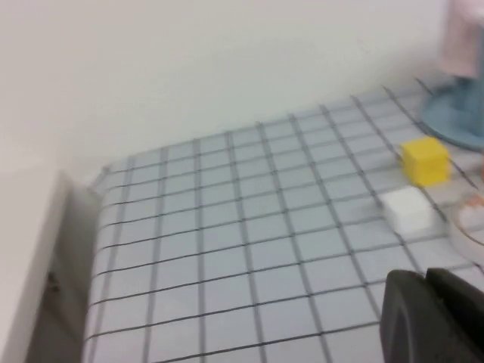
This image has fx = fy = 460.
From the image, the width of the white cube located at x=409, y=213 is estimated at 4 centimetres.
